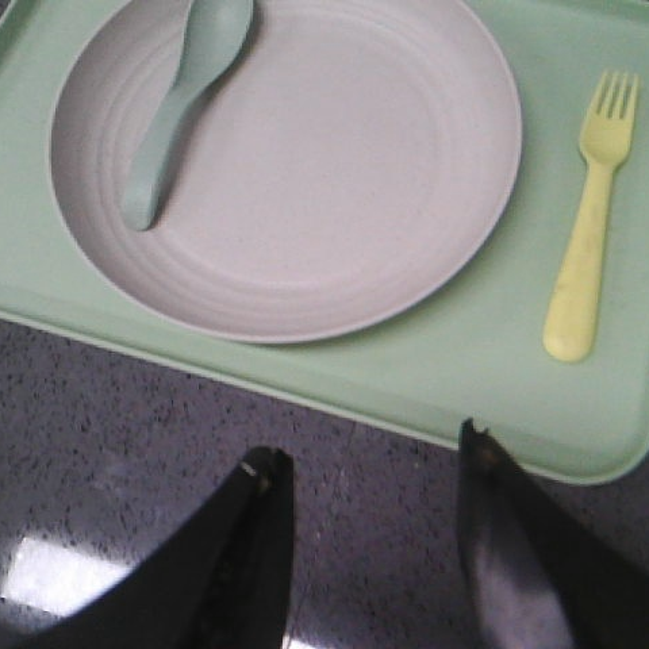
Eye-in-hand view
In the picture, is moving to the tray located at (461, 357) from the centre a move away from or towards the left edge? away from
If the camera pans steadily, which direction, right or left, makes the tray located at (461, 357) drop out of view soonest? left
